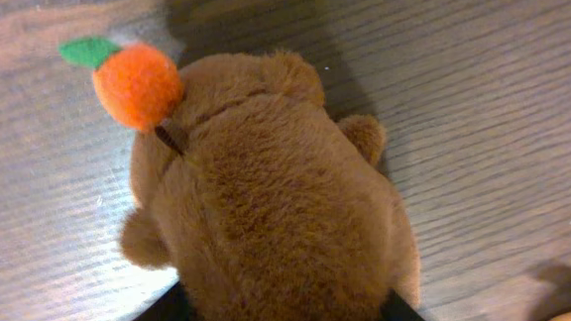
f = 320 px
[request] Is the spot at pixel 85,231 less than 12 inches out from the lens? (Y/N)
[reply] Y
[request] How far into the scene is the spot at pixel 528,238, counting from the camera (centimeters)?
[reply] 16.4 centimeters
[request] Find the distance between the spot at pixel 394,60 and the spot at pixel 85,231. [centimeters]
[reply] 14.9 centimeters
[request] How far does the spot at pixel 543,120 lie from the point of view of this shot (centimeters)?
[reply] 14.1 centimeters
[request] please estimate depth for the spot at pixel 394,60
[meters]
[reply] 0.126 meters
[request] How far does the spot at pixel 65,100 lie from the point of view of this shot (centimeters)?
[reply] 12.0 centimeters
